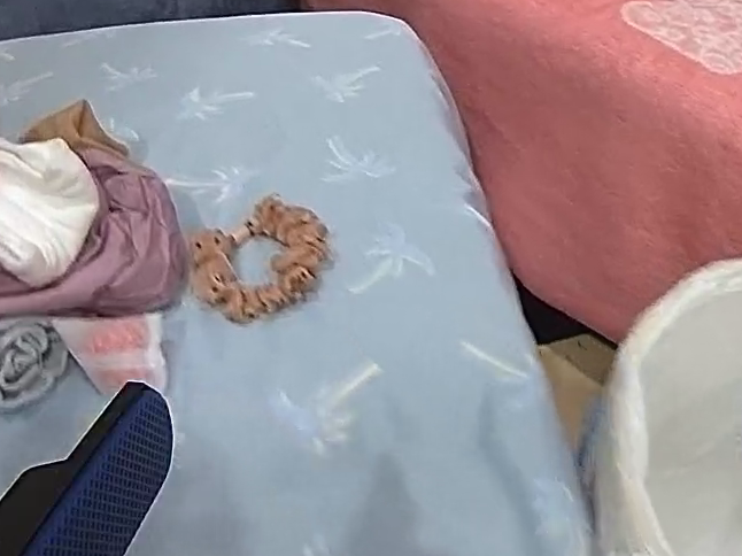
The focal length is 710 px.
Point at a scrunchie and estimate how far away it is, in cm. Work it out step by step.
Pixel: (283, 223)
Endpoints: (195, 294), (324, 227)
Span in the image = √((324 - 195)² + (294 - 227)²) = 145 px
True span ≈ 7.2 cm
Depth = focal length · true span / span in the image = 710 · 7.2 / 145 = 35.3 cm
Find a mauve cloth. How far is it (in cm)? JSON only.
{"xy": [136, 259], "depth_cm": 29.7}
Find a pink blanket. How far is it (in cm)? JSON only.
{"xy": [690, 62], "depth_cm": 46.5}
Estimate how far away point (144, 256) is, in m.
0.297
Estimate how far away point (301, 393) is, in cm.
29.6
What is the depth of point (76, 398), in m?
0.277
